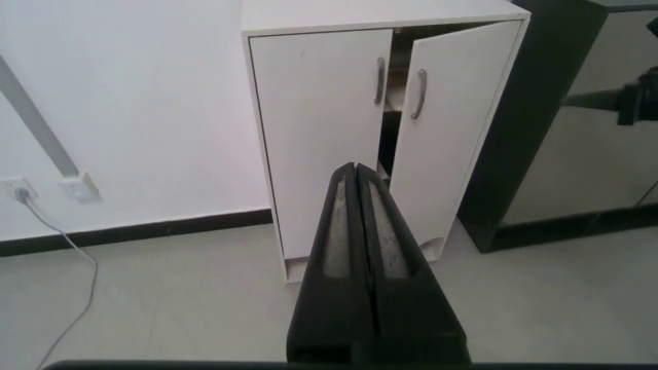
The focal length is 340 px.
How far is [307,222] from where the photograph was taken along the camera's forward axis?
0.967m

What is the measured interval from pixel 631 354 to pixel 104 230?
71.70 inches

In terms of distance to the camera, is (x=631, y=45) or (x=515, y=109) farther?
(x=515, y=109)

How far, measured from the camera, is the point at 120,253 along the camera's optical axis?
1.279m

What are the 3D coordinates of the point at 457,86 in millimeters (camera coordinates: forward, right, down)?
(755, 295, -232)

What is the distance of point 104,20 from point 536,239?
155.7 centimetres

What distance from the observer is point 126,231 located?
4.202 feet

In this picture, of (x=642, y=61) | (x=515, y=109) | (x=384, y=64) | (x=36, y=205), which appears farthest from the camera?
(x=36, y=205)

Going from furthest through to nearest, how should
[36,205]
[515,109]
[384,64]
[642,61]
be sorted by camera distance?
[36,205] → [515,109] → [642,61] → [384,64]

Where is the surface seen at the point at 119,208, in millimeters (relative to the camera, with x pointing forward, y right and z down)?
(1211, -735, 63)

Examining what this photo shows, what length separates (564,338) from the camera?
1.068 metres

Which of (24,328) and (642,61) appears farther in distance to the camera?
(24,328)

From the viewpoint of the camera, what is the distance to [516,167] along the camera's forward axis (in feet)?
3.365

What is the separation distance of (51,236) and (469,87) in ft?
4.827

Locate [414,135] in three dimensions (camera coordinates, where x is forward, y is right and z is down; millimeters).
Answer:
(827, 219, -135)

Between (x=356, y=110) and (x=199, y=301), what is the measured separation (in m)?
0.844

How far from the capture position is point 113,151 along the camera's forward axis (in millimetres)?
1060

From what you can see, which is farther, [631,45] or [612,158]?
[612,158]

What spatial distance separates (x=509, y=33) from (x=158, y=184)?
1.114m

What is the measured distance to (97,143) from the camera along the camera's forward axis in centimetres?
103.3

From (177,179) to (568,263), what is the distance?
1465 millimetres

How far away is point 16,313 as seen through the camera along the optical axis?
1.118 m

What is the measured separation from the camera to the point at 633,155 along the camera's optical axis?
3.490 feet
